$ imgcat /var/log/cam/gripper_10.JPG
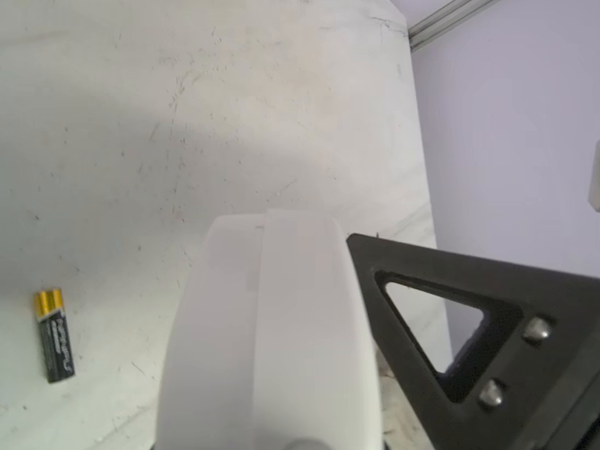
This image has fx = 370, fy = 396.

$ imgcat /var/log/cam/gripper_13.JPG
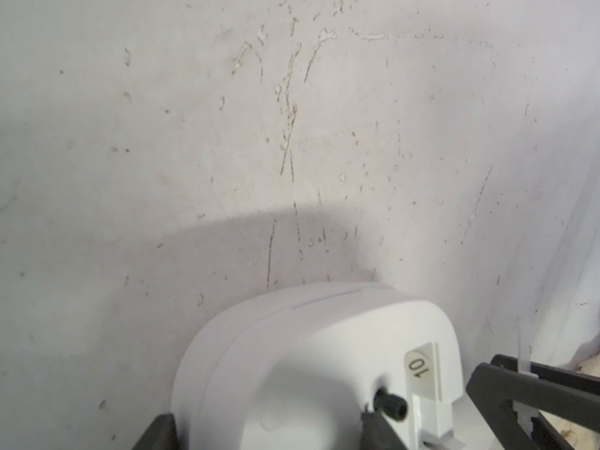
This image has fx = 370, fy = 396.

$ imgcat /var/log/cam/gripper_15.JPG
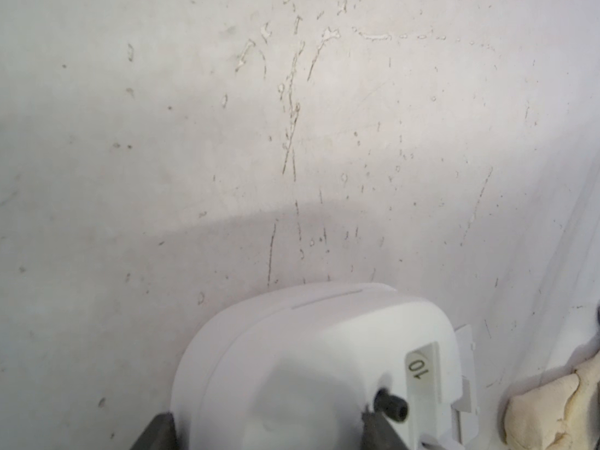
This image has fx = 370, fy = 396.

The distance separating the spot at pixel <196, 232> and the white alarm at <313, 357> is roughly 5.0 cm.
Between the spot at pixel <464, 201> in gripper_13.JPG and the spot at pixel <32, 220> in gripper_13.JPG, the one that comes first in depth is the spot at pixel <32, 220> in gripper_13.JPG.
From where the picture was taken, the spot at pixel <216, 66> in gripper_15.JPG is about 11.5 cm away.
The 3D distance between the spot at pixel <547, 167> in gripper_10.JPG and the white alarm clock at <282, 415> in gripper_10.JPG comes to 67.8 cm.
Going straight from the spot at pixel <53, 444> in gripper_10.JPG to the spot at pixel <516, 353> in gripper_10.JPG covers 23.4 cm.
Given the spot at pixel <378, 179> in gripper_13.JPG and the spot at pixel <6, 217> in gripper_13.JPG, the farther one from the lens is the spot at pixel <378, 179> in gripper_13.JPG.
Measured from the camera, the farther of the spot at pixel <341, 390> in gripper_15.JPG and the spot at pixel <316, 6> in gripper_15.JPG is the spot at pixel <316, 6> in gripper_15.JPG.
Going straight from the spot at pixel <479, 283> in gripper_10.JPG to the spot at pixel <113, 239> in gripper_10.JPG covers 22.2 cm.
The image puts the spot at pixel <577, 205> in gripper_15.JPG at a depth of 31.3 cm.
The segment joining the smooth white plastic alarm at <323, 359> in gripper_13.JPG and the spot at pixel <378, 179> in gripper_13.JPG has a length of 9.2 cm.
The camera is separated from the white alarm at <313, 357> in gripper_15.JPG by 8.8 cm.
